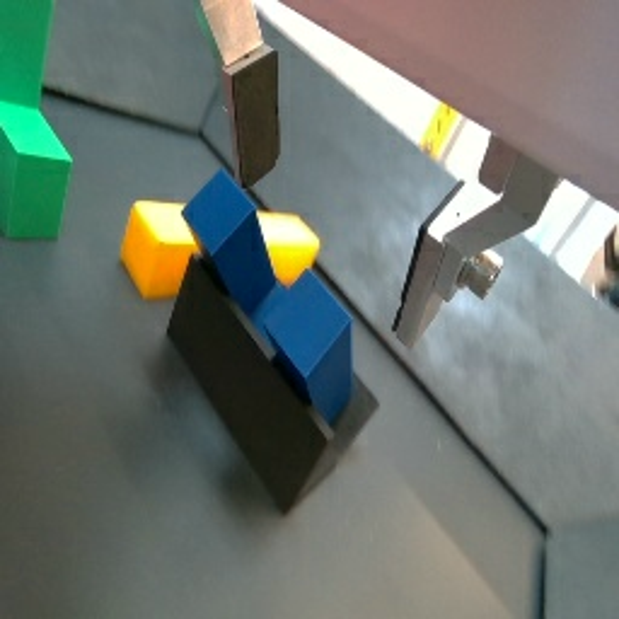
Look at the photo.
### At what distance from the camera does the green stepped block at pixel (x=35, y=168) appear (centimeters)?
It's 22.2 cm away.

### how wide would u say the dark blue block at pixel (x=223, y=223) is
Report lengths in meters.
That'd be about 0.030 m.

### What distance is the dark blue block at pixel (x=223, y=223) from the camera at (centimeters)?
The dark blue block at pixel (x=223, y=223) sits about 19.8 cm away.

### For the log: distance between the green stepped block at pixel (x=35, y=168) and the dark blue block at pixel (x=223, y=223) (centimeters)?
They're about 12.3 cm apart.

